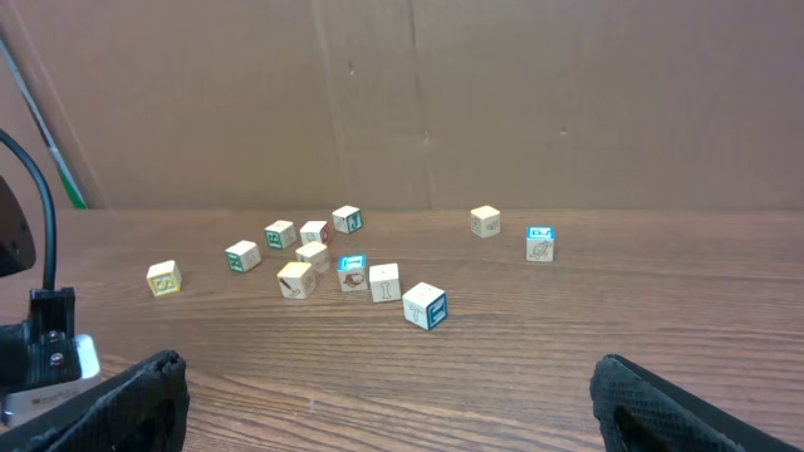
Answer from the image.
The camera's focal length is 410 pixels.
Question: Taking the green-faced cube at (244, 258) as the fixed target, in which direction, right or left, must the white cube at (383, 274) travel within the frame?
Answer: left

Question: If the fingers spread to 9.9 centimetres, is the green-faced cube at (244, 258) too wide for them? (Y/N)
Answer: N

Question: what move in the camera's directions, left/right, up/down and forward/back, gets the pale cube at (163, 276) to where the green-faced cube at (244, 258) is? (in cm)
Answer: right by 9.1 centimetres, up by 2.1 centimetres, forward by 2.9 centimetres

